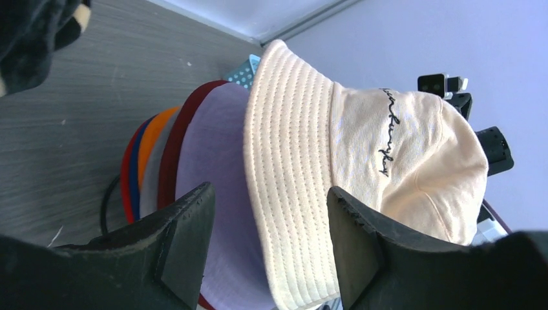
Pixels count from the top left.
Held up as a printed transparency and seen from its reverse side, which side of the coloured brims located at (148, 168) would the cream hat located at (362, 161) be on, left or right? Left.
Reading this photo right to left, which comes first, the coloured brims located at (148, 168) or the cream hat located at (362, 161)? The cream hat.
